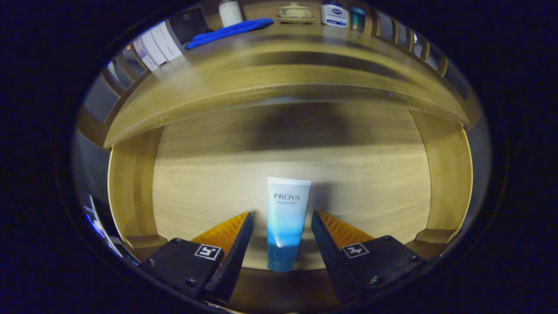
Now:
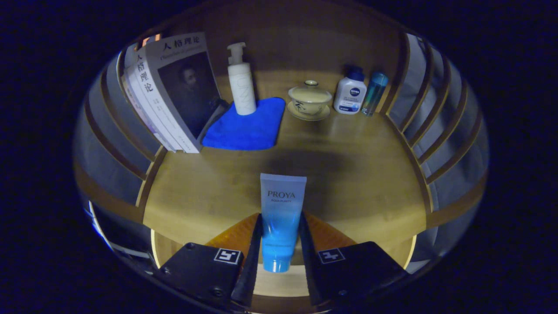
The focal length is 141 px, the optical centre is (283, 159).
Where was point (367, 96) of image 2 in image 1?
[353, 20]
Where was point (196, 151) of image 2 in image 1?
[179, 54]
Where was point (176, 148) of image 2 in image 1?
[160, 62]
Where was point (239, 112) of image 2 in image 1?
[226, 27]
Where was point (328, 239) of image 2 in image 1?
on the gripper
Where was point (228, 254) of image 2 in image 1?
on the gripper
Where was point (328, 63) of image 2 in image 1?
out of view
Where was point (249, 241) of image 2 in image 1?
on the gripper
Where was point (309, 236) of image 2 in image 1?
on the gripper
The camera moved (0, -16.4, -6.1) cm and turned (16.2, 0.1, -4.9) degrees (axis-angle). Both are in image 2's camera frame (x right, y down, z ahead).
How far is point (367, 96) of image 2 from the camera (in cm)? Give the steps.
Match in image 1: (353, 20)
Lens distortion: too large to triangulate
Depth by eye ≈ 25.2 cm
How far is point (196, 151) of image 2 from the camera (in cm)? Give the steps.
Match in image 1: (179, 54)
Lens distortion: too large to triangulate
Depth by eye ≈ 22.5 cm
